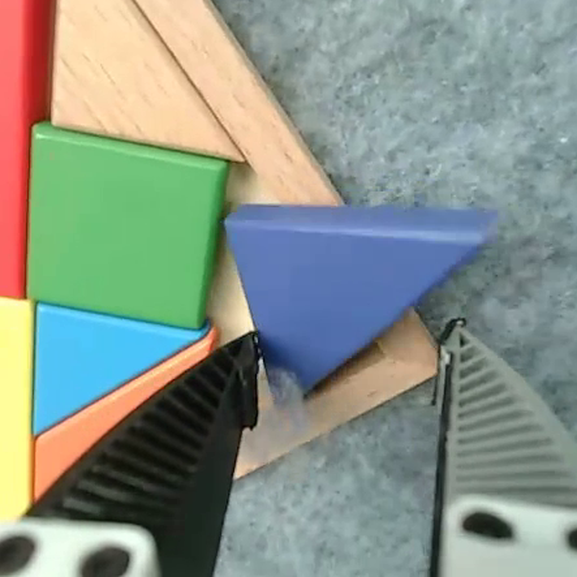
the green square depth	11.0 cm
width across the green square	3.5 cm
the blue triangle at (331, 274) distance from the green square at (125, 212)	4.0 cm
